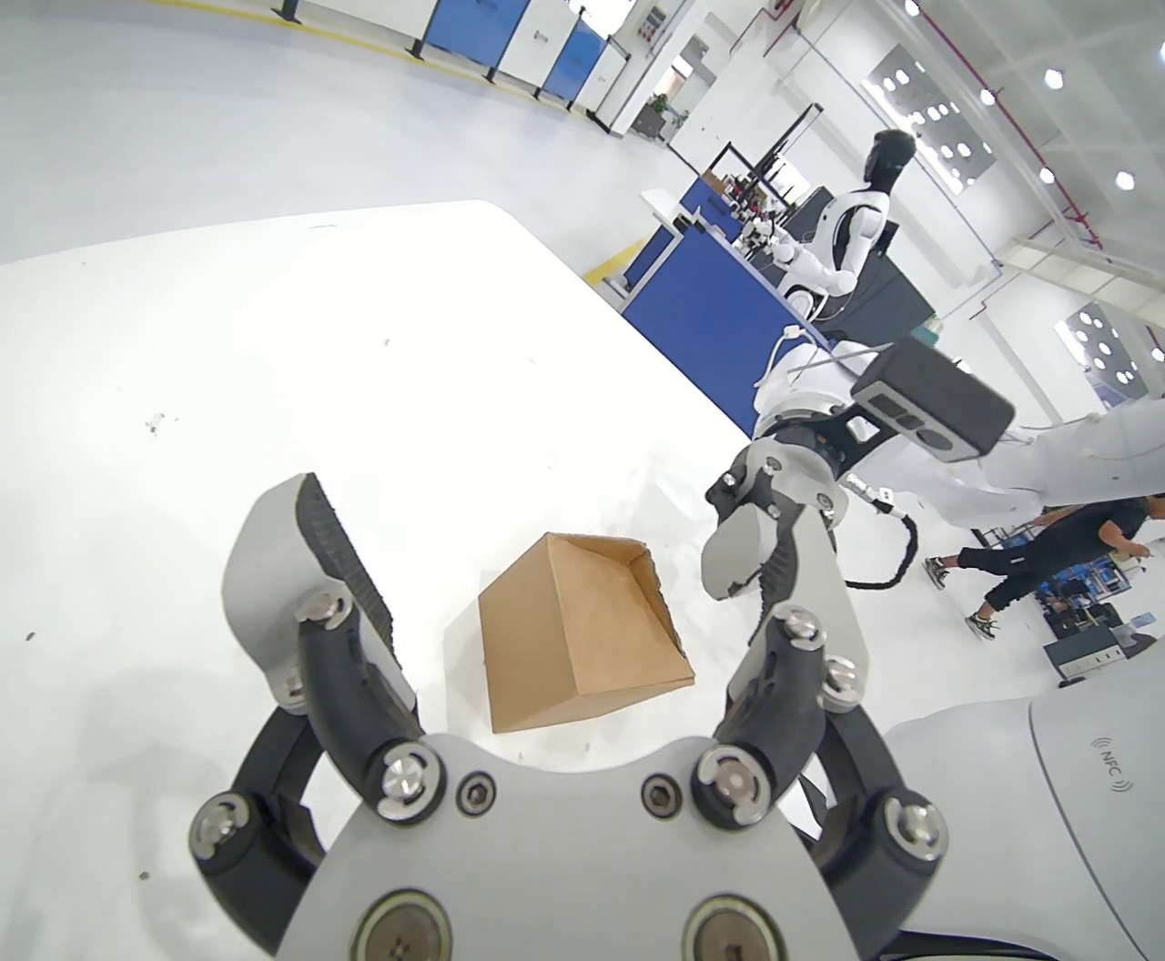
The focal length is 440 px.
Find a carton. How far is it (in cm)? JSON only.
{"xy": [564, 637], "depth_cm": 19.7}
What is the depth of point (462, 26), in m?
3.401
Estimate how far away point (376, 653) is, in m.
0.074
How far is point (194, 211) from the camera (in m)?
1.199
